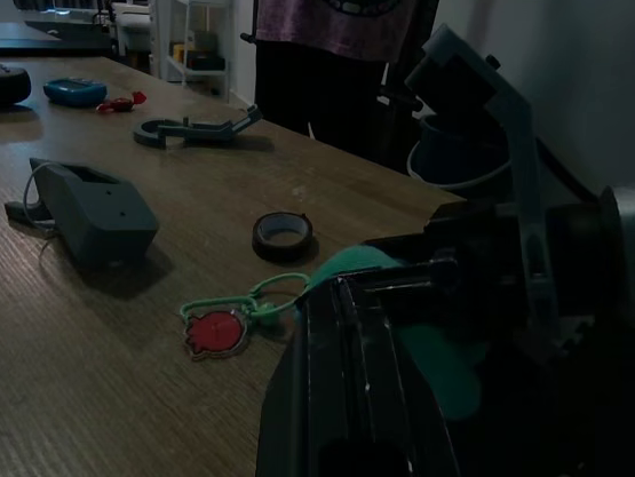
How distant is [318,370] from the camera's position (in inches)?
3.00

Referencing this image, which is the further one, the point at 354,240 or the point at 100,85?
the point at 100,85

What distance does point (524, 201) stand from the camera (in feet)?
0.577

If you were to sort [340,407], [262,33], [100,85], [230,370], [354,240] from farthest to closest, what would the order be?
[262,33], [100,85], [354,240], [230,370], [340,407]

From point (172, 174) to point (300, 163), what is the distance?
0.441ft

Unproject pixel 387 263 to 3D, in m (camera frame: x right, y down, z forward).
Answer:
(0.028, 0.010, 0.190)

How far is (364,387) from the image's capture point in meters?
0.073

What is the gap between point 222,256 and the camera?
33.1 centimetres

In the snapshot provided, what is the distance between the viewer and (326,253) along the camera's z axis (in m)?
0.351

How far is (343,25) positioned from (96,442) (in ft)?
2.935

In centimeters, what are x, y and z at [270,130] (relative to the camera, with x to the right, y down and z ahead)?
(-5.8, -13.3, 58.2)

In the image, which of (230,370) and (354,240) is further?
(354,240)

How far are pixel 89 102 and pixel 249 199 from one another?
1.088 feet

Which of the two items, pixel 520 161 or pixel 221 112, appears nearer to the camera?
pixel 520 161

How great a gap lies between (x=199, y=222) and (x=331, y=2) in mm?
714

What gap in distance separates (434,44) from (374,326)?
0.424 ft

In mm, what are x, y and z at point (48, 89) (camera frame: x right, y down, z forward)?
(-351, -194, 600)

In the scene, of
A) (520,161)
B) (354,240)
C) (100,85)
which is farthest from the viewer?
(100,85)

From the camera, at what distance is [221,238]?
353 mm

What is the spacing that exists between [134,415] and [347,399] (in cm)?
17.4

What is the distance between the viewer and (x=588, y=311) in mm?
196

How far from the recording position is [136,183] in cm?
41.9

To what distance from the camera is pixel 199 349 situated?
25.0 centimetres
